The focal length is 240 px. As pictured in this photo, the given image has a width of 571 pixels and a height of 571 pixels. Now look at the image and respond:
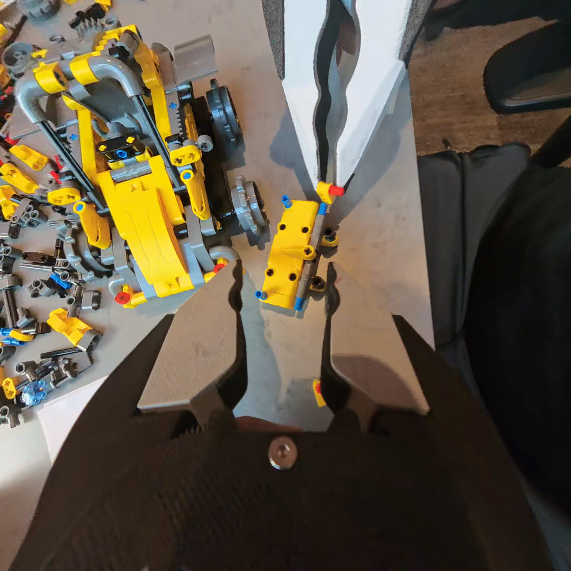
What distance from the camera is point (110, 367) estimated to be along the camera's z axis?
172 millimetres

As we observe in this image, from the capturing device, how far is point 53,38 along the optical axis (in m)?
0.241

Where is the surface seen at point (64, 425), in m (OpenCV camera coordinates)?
(-0.153, 0.097, 0.166)

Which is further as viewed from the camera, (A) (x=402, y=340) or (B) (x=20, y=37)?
(B) (x=20, y=37)

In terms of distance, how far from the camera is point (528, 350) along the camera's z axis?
18.1 centimetres

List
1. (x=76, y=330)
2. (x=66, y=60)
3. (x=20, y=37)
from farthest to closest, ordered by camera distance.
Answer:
(x=20, y=37) → (x=76, y=330) → (x=66, y=60)

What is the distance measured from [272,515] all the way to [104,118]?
20.4cm

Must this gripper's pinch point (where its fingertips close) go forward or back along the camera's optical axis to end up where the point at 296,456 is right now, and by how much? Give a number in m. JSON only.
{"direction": "back", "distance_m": 0.103}

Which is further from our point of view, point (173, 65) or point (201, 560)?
point (173, 65)

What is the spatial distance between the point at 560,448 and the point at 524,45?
1.163 ft

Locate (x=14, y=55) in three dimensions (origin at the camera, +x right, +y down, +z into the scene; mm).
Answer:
(-256, -217, 226)

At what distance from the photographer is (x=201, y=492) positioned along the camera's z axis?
0.044 meters

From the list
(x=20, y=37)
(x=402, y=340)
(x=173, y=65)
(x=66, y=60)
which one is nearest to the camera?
(x=402, y=340)

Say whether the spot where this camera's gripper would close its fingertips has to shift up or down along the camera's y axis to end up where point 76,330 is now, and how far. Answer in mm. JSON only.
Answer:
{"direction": "down", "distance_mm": 47}

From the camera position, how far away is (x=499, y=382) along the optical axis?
0.204m

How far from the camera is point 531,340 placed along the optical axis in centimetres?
17.9

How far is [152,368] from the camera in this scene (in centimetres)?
7.2

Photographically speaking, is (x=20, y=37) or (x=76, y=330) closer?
(x=76, y=330)

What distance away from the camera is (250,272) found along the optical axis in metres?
0.176

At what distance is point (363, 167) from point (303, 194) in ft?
0.164

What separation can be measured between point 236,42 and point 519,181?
0.305 m

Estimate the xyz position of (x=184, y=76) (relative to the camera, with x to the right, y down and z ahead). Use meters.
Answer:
(-0.057, -0.118, 0.136)

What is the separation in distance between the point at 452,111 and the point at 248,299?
1213 millimetres

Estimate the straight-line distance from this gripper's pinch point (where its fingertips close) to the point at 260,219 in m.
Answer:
0.033

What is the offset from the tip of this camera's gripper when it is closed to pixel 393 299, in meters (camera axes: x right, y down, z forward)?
(0.073, 0.025, 0.010)

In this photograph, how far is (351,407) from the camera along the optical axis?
6.7 centimetres

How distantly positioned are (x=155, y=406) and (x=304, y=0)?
0.613ft
